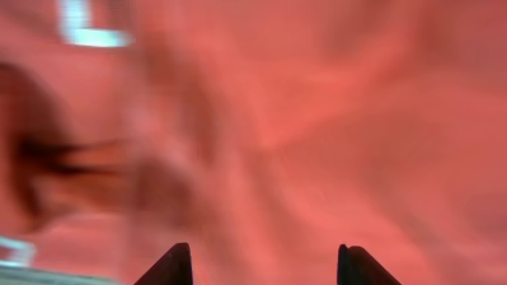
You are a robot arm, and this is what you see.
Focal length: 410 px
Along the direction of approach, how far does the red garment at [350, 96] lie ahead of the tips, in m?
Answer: 0.096 m
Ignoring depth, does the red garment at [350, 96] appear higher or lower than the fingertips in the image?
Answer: higher
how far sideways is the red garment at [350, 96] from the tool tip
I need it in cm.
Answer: right: 3.3 cm
